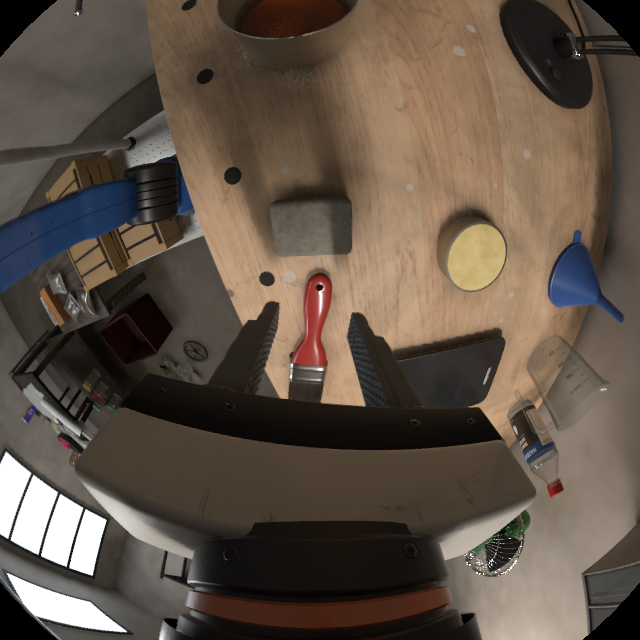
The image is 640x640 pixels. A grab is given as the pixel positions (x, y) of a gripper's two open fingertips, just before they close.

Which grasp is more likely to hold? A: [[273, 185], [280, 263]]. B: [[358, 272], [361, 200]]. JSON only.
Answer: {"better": "A", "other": "slips"}

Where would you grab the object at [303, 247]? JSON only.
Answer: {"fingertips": [[309, 185], [314, 259]]}

